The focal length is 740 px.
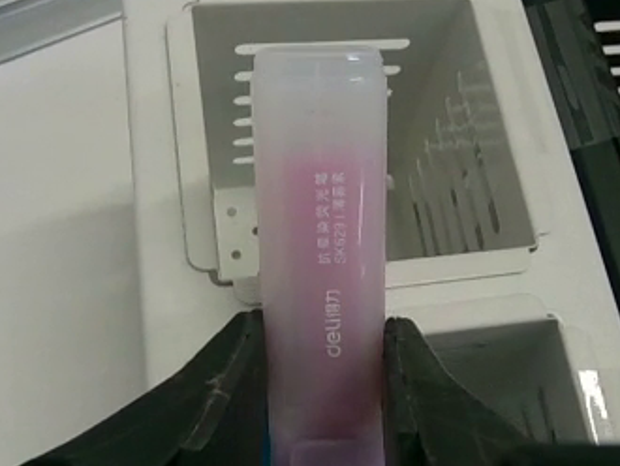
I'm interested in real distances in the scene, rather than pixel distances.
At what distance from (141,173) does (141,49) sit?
34 mm

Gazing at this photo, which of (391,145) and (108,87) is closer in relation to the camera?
(391,145)

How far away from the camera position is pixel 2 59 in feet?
1.099

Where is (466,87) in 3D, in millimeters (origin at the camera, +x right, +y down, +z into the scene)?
(43, -40, 201)

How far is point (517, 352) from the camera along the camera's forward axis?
173 mm

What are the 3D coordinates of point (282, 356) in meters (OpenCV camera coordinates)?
(-0.005, 0.023, 0.136)

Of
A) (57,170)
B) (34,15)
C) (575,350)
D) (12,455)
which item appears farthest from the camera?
(34,15)

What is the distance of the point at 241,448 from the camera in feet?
0.353

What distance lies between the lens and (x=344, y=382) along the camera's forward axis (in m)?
0.135

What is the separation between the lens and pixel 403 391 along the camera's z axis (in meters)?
0.102

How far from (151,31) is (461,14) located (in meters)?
0.083

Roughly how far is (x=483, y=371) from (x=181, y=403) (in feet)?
0.340

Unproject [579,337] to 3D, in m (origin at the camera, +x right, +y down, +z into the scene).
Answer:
(0.060, 0.023, 0.159)

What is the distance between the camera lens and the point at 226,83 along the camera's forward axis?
21.6 centimetres

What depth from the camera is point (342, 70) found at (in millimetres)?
121

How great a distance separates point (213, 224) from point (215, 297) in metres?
0.017

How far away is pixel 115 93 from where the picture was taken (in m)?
0.323

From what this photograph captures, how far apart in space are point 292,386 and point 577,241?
0.079 metres

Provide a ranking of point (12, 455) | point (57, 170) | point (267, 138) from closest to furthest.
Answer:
point (267, 138) → point (12, 455) → point (57, 170)

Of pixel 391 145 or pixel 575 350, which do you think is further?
pixel 391 145

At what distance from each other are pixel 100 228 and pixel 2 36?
4.62 inches

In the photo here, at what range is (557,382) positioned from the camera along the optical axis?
0.533 ft

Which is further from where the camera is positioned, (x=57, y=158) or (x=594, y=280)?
(x=57, y=158)
